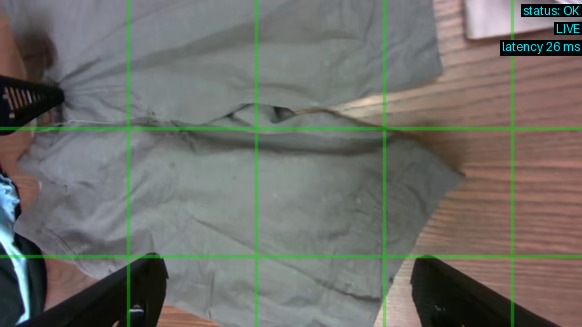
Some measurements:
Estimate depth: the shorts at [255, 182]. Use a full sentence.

The distance from the camera to the shorts at [255, 182] is 31.1 centimeters.

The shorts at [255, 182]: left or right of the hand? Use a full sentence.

Aligning the TCP with the shorts at [255, 182] requires a shift to the left.

